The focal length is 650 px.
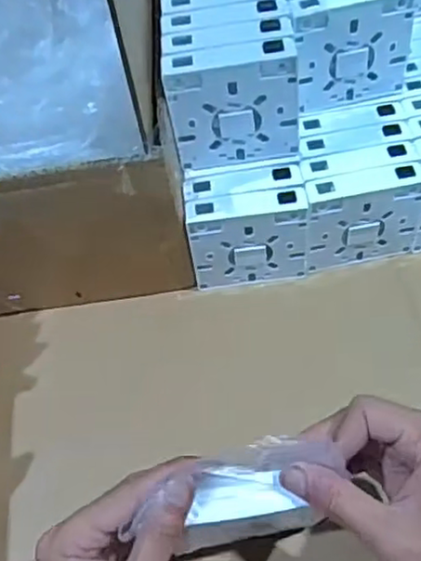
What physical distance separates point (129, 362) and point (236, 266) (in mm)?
108

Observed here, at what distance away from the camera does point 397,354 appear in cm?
47.4

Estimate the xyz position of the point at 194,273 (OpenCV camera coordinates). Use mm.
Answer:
(-12, -5, 496)

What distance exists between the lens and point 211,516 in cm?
33.6

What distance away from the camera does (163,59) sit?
40.9 cm

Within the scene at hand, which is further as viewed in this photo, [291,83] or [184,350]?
[184,350]

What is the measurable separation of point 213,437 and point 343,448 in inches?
5.98

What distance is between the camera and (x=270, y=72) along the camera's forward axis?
0.409m

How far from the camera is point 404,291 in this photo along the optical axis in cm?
49.7

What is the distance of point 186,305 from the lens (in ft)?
1.657

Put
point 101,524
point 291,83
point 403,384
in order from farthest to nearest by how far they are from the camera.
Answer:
point 403,384
point 291,83
point 101,524

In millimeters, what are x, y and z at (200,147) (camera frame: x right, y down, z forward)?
(-7, -94, 458)

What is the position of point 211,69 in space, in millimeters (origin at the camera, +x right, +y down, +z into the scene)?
(1, -132, 404)

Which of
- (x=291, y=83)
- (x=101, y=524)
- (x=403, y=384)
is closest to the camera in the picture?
(x=101, y=524)

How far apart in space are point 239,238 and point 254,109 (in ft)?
0.301

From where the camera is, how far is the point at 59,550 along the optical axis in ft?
1.065

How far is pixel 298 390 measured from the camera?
469 mm

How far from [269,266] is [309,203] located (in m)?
0.071

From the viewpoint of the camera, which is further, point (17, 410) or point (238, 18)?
point (17, 410)

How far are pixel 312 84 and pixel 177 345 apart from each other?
0.717 feet

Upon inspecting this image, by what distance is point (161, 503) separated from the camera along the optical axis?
0.322 metres

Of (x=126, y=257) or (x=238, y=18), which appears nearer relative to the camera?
(x=238, y=18)

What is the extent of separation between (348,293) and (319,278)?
26mm
